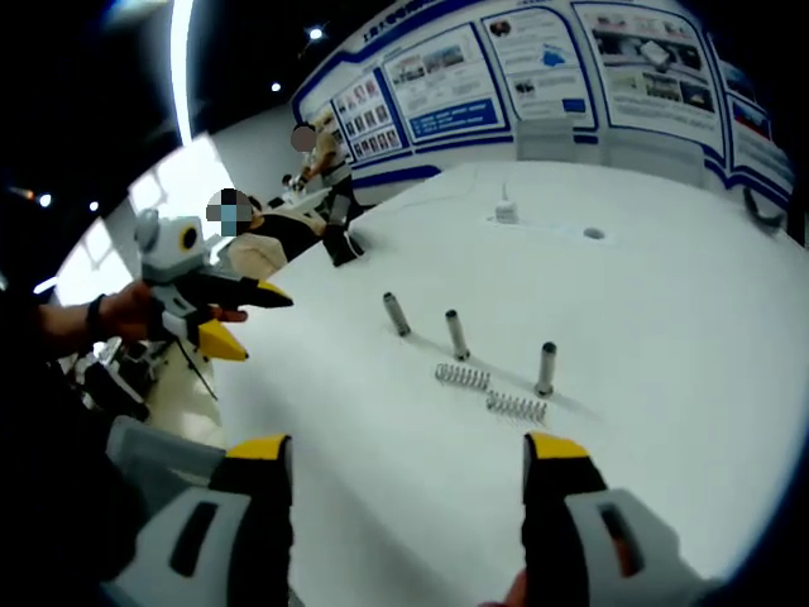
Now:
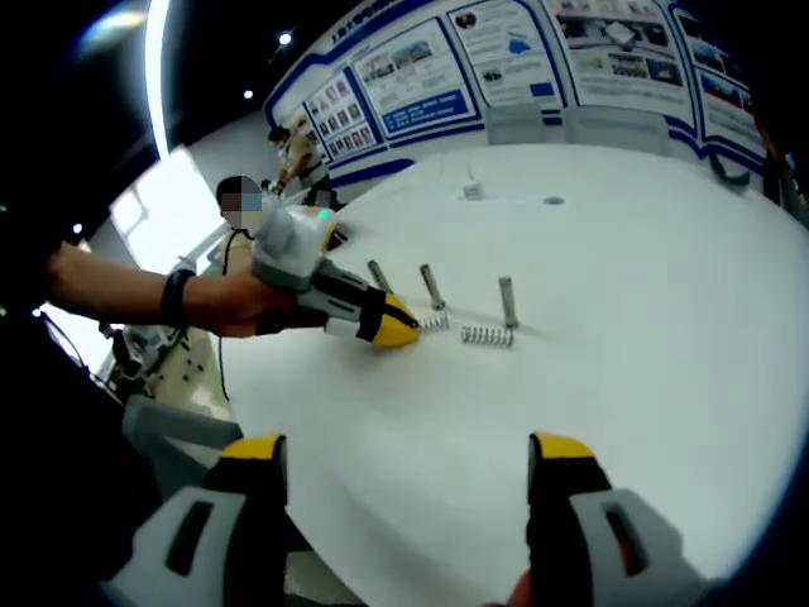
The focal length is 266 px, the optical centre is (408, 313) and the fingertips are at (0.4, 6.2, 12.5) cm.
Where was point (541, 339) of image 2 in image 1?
[576, 411]
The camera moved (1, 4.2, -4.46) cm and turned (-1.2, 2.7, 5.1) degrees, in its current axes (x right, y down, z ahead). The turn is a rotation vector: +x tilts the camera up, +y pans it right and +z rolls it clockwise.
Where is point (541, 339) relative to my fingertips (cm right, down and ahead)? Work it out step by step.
Same point in image 1: (576, 411)
Lens distortion: too large to triangulate
Depth by eye ≈ 22.7 cm
Right of the camera ≈ 12.5 cm
Down from the camera ≈ 2.5 cm
Offset = (right, down, depth) - fingertips = (12.5, 2.5, 22.7) - (0.4, 6.2, 12.5) = (12.1, -3.7, 10.2) cm
Would the fingertips close on that exact spot? no
